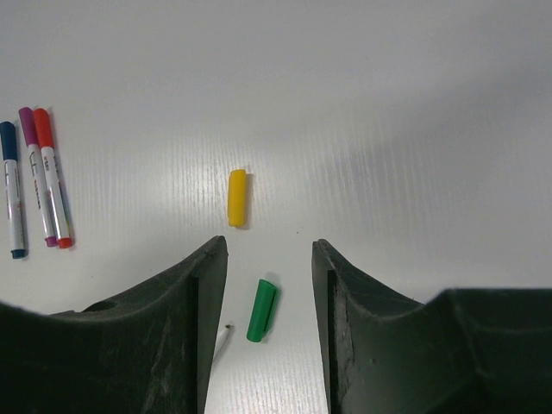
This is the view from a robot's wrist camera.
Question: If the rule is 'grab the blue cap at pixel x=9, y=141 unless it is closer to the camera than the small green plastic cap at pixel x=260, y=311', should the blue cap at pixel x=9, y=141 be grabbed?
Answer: Yes.

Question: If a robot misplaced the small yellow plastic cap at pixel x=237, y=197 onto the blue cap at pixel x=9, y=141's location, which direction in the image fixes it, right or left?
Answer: Right.

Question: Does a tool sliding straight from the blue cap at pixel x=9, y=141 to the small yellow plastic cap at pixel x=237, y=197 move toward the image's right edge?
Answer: Yes.

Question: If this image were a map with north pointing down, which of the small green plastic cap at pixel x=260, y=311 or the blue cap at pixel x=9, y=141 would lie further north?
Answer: The small green plastic cap.

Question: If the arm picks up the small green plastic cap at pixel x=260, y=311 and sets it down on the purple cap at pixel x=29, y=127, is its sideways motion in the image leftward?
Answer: Yes.

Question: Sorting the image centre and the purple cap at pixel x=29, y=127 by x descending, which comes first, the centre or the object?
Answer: The centre.

